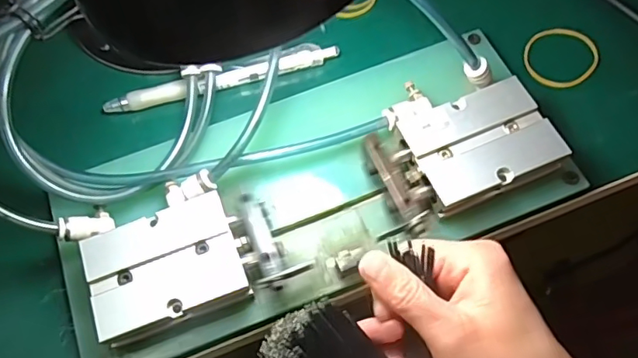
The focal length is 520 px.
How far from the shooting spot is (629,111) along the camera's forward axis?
1.056ft

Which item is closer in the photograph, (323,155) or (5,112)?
(5,112)

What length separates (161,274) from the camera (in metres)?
0.254

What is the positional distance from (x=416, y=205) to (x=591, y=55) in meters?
0.167

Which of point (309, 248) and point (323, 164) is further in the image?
point (323, 164)

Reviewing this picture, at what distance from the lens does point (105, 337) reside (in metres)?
0.239

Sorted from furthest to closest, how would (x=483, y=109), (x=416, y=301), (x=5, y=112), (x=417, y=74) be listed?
(x=417, y=74)
(x=483, y=109)
(x=5, y=112)
(x=416, y=301)

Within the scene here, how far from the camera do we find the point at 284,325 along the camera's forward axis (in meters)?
0.250

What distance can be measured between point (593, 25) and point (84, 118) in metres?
0.325

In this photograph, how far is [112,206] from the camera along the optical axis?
0.925 ft

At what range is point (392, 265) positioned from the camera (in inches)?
9.40

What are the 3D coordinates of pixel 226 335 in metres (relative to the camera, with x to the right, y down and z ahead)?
(-0.047, 0.079, 0.262)

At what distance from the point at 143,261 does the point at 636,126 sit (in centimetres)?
29.1

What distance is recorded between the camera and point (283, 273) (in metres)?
0.250

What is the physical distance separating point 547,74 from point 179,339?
0.874 ft

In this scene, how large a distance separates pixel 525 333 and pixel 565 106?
0.518ft

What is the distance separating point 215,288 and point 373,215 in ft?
0.304

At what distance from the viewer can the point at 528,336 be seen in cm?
22.7

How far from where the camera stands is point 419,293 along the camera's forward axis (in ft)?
0.765

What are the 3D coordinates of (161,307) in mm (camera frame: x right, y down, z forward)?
(-75, 61, 245)

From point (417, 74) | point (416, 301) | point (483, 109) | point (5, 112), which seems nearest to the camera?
point (416, 301)

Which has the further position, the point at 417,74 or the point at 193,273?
the point at 417,74

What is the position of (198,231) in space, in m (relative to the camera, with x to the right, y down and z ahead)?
(-0.061, 0.027, 0.261)
